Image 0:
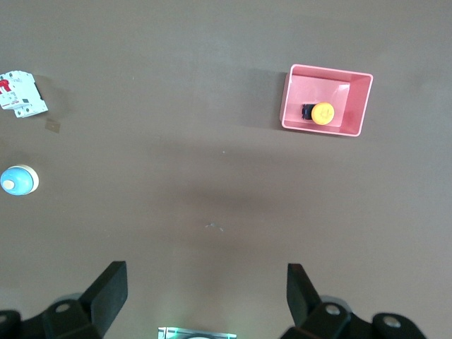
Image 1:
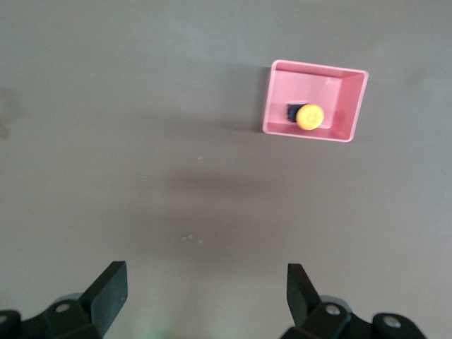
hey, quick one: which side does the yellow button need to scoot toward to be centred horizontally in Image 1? Left
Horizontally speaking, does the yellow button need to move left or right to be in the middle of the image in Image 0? Left
